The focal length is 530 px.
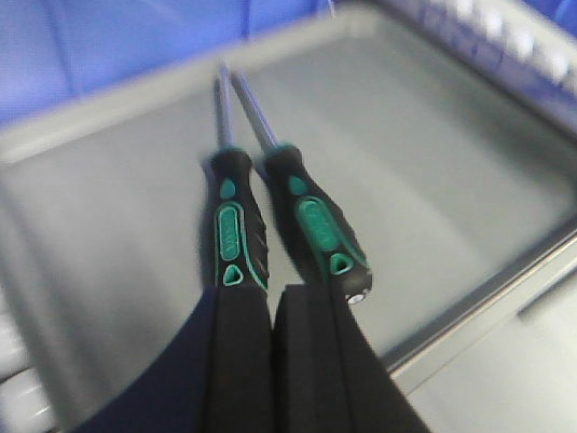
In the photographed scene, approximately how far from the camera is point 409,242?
30.7 cm

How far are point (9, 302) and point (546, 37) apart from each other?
47.4 cm

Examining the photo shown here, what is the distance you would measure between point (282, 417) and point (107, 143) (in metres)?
0.302

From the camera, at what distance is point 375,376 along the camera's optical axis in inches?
3.26

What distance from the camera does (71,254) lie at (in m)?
0.288

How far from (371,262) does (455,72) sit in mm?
178

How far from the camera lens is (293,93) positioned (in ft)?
1.262

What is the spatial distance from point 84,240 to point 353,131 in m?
0.186

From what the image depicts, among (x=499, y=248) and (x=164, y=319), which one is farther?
(x=499, y=248)

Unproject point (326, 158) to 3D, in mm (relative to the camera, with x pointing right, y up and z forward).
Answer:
(25, 38, 346)

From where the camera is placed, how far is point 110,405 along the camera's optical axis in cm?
7.6

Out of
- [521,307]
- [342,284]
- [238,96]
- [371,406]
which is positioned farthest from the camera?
[238,96]

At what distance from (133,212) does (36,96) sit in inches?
4.08

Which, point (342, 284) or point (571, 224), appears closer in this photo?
point (342, 284)

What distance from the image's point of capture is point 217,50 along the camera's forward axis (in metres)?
0.391

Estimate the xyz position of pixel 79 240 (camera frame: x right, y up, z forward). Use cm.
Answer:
(-11.6, -1.3, 29.4)

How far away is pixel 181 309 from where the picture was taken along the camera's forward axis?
274 millimetres

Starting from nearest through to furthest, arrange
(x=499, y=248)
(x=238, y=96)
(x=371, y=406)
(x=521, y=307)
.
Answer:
(x=371, y=406), (x=521, y=307), (x=499, y=248), (x=238, y=96)

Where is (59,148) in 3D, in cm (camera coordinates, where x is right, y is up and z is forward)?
(-14.6, 4.4, 33.7)

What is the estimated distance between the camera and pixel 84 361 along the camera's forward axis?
0.254m

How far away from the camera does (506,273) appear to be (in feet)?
0.960

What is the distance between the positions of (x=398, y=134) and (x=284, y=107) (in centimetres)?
8.2

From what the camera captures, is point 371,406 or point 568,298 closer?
point 371,406
